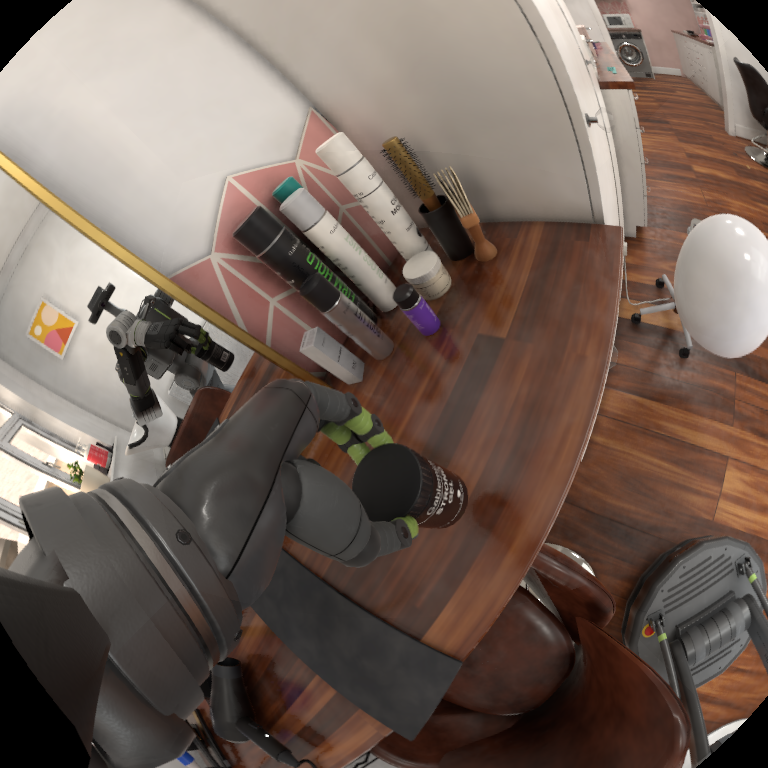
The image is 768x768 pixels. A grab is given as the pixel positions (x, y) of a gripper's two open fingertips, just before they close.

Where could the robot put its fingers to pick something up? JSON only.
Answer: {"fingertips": [[398, 318], [429, 293]]}

